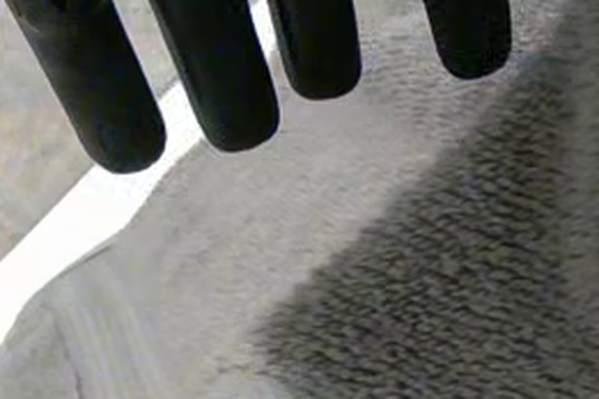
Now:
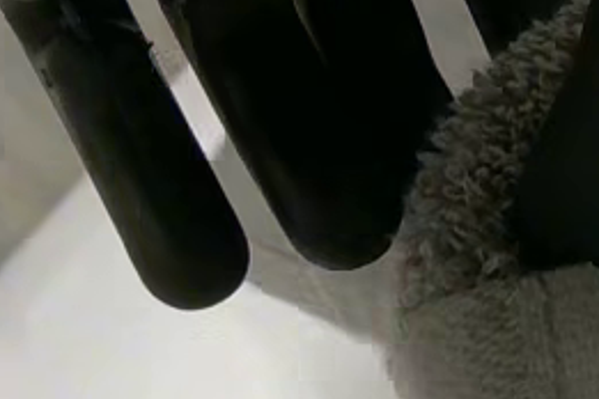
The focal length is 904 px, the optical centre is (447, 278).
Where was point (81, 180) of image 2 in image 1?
out of view
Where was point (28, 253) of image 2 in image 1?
out of view
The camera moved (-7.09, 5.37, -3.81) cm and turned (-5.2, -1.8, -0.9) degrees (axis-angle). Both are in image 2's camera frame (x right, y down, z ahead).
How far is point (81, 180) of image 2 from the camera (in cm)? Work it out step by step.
Same point in image 1: out of view, so can't triangulate
Estimated depth ≈ 67.4 cm
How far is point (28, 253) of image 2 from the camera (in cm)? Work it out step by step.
Same point in image 1: out of view, so can't triangulate
Estimated depth ≈ 64.1 cm
